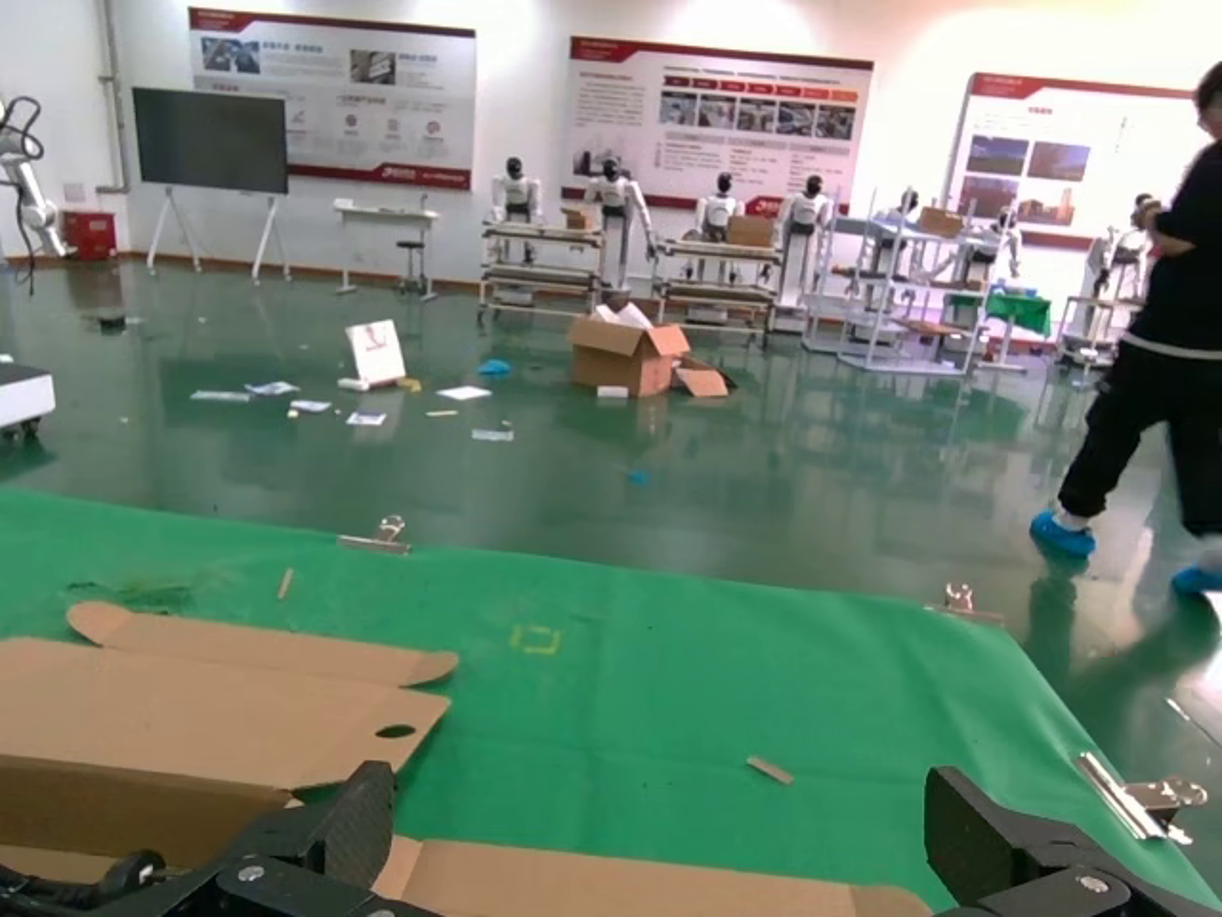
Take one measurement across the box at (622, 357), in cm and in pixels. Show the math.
Actual size ≈ 57.1 cm
Endpoints: (573, 353), (670, 362)
Size in the image = √((670 − 573)² + (362 − 353)²) = 97 px
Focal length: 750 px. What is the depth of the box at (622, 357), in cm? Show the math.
Depth = focal length × actual size / size in the image = 750 × 57.1 / 97 = 441.5 cm
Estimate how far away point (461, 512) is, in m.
2.681
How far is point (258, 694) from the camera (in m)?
0.507
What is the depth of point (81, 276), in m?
6.066
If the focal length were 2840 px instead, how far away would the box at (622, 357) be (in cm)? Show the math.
Depth = focal length × actual size / size in the image = 2840 × 57.1 / 97 = 1671.8 cm
